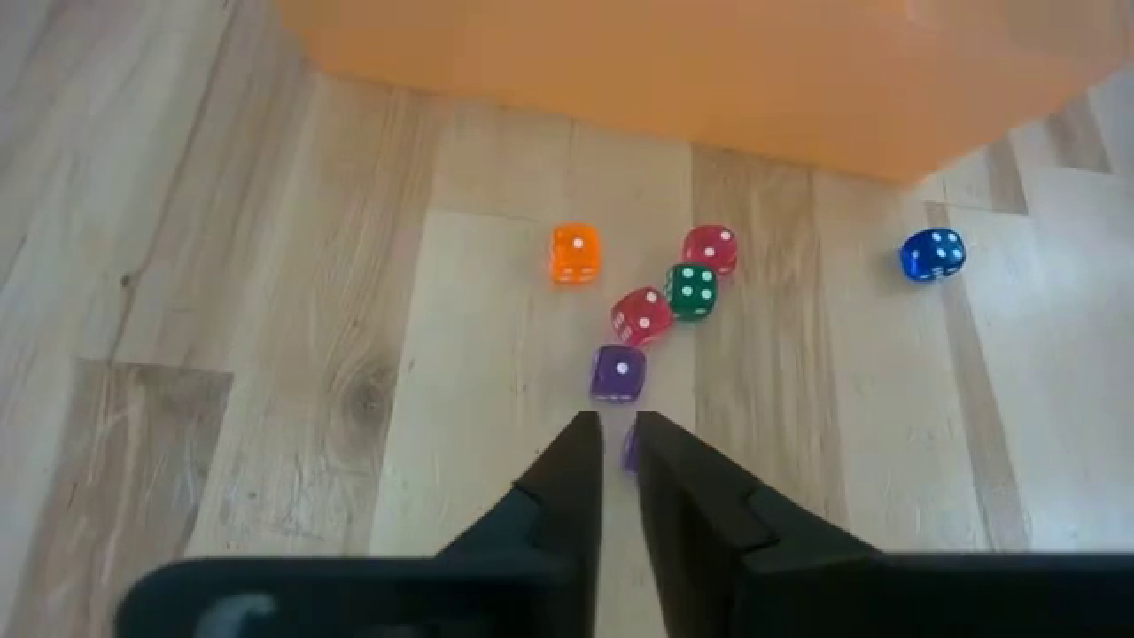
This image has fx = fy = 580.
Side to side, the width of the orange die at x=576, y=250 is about 1.4 cm.
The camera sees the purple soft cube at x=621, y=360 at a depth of 16.0 cm.
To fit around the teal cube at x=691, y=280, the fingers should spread 1.5 cm.
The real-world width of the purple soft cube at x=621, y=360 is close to 1.4 cm.
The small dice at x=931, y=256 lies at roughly 19.0 cm from the camera.
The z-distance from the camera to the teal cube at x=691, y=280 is 17.1 cm.
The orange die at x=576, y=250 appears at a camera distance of 17.0 cm.
